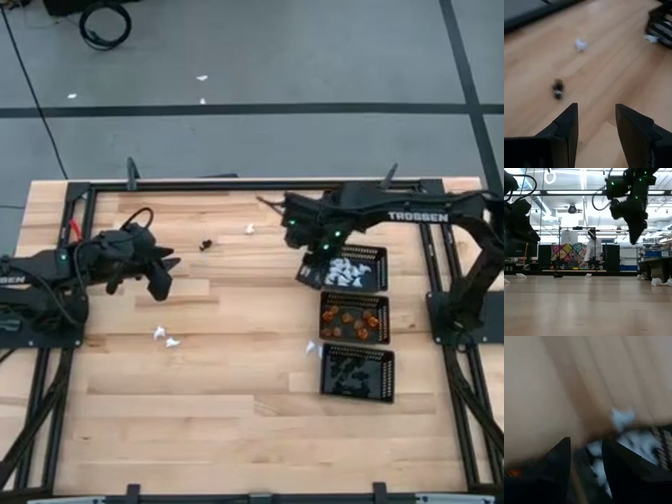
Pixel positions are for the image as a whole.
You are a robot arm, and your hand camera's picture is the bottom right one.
In the end effector's frame, the white trinkets located at (636,444)'s up/down displacement from the approach line is 5.1 cm down.
The gripper's remaining advance to be level with the white trinkets located at (636,444) is 8.2 cm.
Measured against the claw, the white trinkets located at (636,444) lie right.
